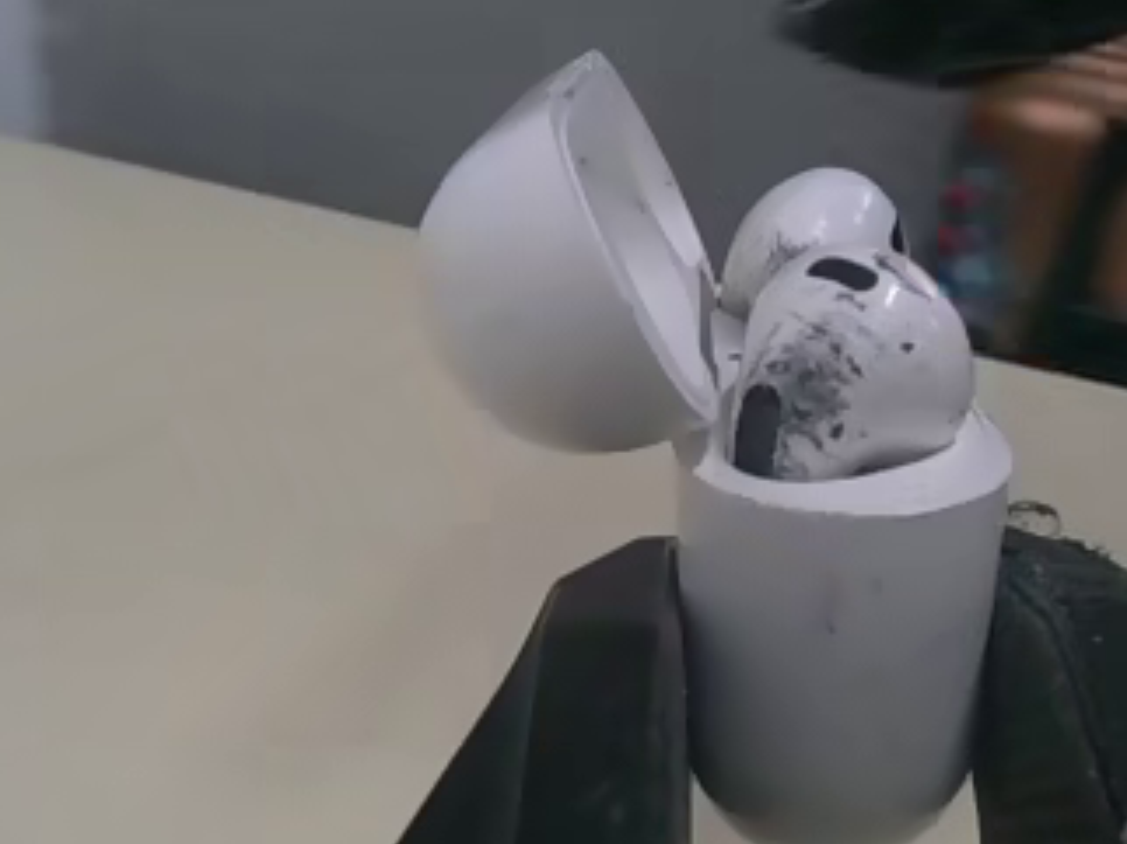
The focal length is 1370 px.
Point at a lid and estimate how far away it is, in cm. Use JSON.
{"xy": [561, 257], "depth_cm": 7.3}
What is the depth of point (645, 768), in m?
0.068
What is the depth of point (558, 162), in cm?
7.5
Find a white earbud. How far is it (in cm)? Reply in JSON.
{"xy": [827, 204], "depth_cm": 9.0}
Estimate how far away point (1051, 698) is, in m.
0.072
